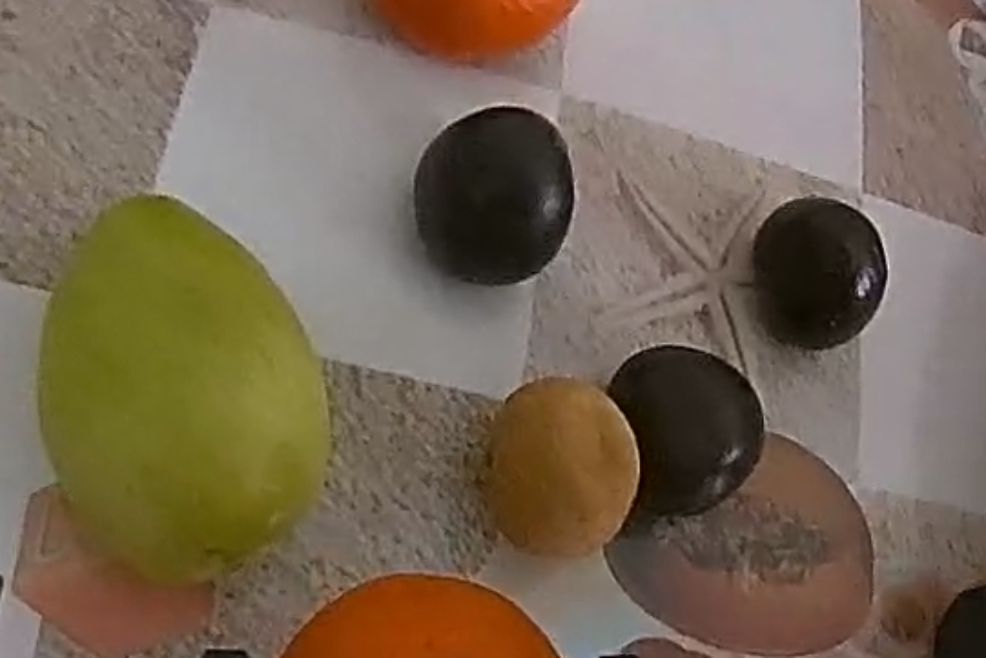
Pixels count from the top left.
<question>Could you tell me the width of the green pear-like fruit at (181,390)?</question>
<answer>Maybe 3.8cm.</answer>
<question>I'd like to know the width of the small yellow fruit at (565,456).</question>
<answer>About 2.3cm.</answer>
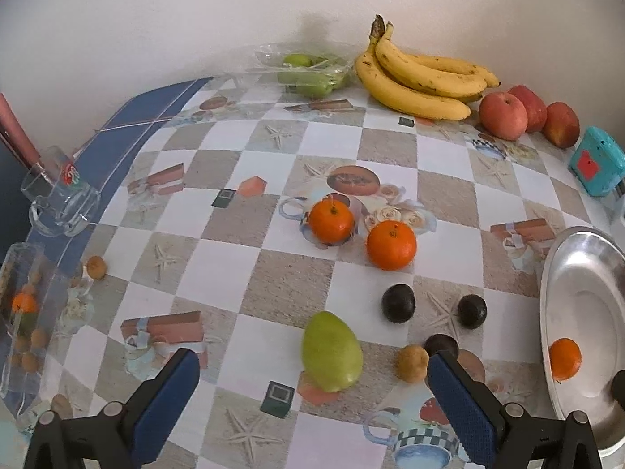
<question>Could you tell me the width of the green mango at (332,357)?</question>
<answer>Maybe 4.0cm.</answer>
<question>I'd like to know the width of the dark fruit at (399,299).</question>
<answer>About 2.5cm.</answer>
